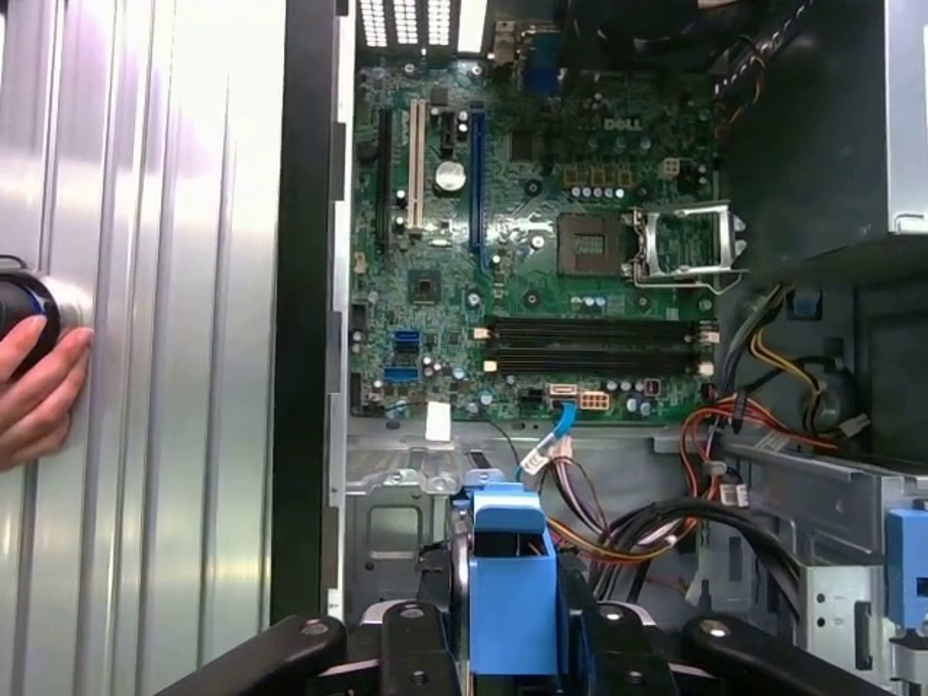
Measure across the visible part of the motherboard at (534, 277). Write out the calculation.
Actual span ≈ 23.3 cm
Endpoints: (530, 419), (540, 67)
Apparent span = √((540 − 530)² + (419 − 67)²) = 352 px
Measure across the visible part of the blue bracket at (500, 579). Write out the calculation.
Actual span ≈ 2.1 cm
Endpoints: (470, 579), (556, 579)
Apparent span = 556 − 470 = 86 px
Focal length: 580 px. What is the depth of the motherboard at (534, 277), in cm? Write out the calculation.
Depth = focal length × actual span / apparent span = 580 × 23.3 / 352 = 38.4 cm
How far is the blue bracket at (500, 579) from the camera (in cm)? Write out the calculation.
Depth = focal length × actual span / apparent span = 580 × 2.1 / 86 = 14.2 cm
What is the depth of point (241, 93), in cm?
40.2
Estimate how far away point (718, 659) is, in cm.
10.4
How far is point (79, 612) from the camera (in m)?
0.381
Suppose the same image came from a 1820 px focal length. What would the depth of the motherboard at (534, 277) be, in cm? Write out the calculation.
Depth = focal length × actual span / apparent span = 1820 × 23.3 / 352 = 120.5 cm
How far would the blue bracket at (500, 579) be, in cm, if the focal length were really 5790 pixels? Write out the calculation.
Depth = focal length × actual span / apparent span = 5790 × 2.1 / 86 = 141.4 cm
